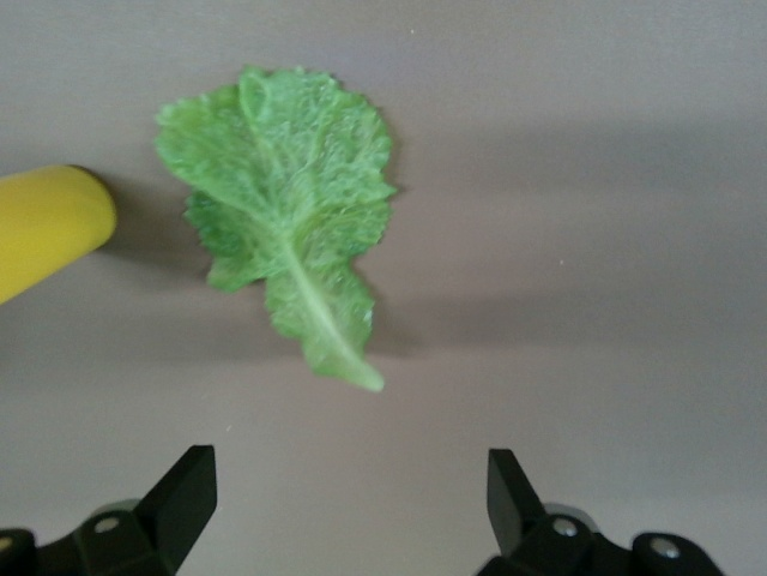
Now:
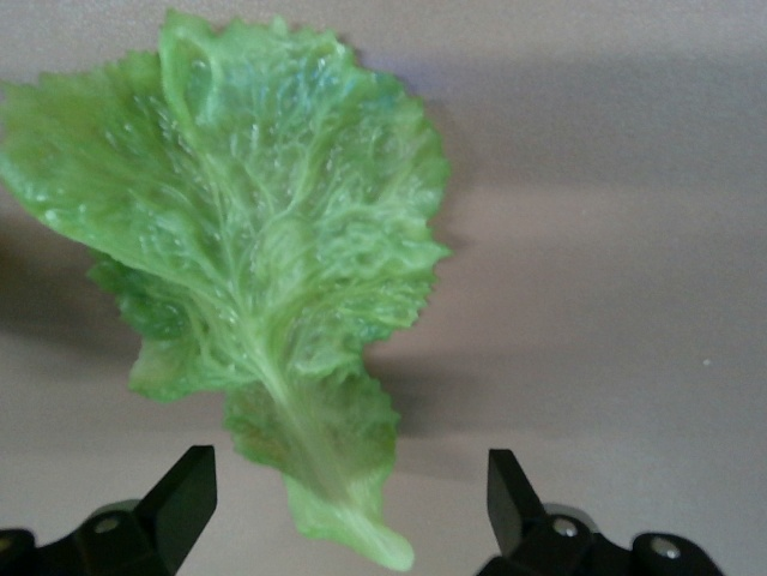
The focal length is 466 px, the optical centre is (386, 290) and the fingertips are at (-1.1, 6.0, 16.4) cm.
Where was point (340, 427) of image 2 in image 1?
[335, 303]
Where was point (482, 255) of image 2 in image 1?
[417, 197]
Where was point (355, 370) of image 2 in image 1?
[344, 271]
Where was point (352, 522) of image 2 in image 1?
[345, 355]
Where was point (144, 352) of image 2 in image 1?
[214, 265]
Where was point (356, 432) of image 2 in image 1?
[345, 308]
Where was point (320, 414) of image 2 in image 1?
[323, 294]
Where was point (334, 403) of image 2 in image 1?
[332, 292]
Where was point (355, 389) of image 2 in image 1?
[344, 283]
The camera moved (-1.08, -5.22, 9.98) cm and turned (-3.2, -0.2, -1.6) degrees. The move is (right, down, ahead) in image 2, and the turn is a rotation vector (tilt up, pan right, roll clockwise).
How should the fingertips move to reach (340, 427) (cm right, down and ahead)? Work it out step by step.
Match in image 1: (335, 303)
Lens distortion: small
With the camera's turn undone = (335, 303) rotated by (3.2, 0.2, 1.6) degrees = (337, 276)
Disparity in y = 276 - 427 = -151 px
Pixels from centre = 276 - 290 = -14 px
Depth = (focal length * move down - pixels from centre * move ahead) / disparity = (466 * (-5.22) - (-14) * 9.98) / (-151) = (-2432.52 - (-139.72)) / (-151) = -2292.8 / (-151) = 15.2 cm
Right of the camera = (x - centre x) * depth / focal length = (340 - 386) * 15.2 / 466 = -1.5 cm
Down from the camera = (y - centre y) * depth / focal length = (427 - 290) * 15.2 / 466 = 4.5 cm
From the fingertips = (right, down, depth) - fingertips = (-1.5, 4.5, 15.2) - (-1.1, 6.0, 16.4) = (-0.4, -1.5, -1.2) cm
Between the fingers? maybe
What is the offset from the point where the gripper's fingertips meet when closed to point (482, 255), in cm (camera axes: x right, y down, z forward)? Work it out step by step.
Match in image 1: (417, 197)
Lens distortion: small
With the camera's turn undone = (417, 197) rotated by (3.2, 0.2, 1.6) degrees = (422, 171)
Disparity in y = 171 - 255 = -84 px
Pixels from centre = 171 - 290 = -119 px
Depth = (focal length * move down - pixels from centre * move ahead) / disparity = (466 * (-5.22) - (-119) * 9.98) / (-84) = (-2432.52 - (-1187.62)) / (-84) = -1244.9 / (-84) = 14.8 cm
Right of the camera = (x - centre x) * depth / focal length = (482 - 386) * 14.8 / 466 = 3.0 cm
Down from the camera = (y - centre y) * depth / focal length = (255 - 290) * 14.8 / 466 = -1.1 cm
From the fingertips = (right, down, depth) - fingertips = (3.0, -1.1, 14.8) - (-1.1, 6.0, 16.4) = (4.1, -7.1, -1.6) cm
Between the fingers? no
